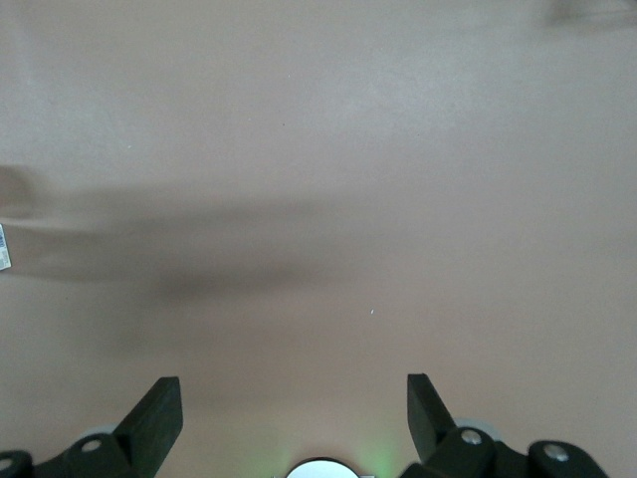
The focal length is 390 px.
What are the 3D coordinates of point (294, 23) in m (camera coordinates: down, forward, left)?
(-0.289, 0.509, 0.036)

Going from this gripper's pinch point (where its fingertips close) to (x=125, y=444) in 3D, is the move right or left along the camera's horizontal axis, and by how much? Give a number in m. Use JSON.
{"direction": "left", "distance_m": 0.047}

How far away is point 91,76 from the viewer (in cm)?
53.9

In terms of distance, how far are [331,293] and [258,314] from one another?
124mm

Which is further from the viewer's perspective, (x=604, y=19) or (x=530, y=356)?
(x=530, y=356)

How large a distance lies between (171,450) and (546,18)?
901 millimetres

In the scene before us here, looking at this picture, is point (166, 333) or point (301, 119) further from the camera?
point (166, 333)

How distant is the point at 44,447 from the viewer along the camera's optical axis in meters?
0.714

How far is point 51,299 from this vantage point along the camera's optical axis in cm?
63.2

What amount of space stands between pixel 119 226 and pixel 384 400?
0.515 metres

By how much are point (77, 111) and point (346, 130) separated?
391 mm

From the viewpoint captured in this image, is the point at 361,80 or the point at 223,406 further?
the point at 223,406

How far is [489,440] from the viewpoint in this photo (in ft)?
0.338

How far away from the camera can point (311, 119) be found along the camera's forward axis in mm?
540

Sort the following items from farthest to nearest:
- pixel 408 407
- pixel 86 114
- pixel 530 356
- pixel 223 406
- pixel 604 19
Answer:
pixel 223 406 → pixel 530 356 → pixel 86 114 → pixel 604 19 → pixel 408 407

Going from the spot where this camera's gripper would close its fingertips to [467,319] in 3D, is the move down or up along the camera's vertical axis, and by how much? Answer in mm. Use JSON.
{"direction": "down", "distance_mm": 64}

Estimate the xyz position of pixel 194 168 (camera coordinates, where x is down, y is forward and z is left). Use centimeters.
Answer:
(-10.6, 56.6, 18.6)

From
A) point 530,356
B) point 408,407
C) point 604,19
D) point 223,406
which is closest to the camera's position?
point 408,407

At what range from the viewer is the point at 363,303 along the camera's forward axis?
607 millimetres

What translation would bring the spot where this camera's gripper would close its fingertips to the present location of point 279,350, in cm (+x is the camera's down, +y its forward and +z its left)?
(12.1, 47.1, 5.8)

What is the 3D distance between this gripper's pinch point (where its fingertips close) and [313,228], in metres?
0.424

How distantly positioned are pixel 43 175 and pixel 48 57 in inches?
6.66

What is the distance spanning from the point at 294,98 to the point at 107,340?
0.501 metres

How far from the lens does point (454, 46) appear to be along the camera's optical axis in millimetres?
506

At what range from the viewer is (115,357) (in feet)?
2.145

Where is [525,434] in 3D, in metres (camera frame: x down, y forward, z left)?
(0.331, 0.651, -0.348)

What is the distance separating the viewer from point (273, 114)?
0.541 m
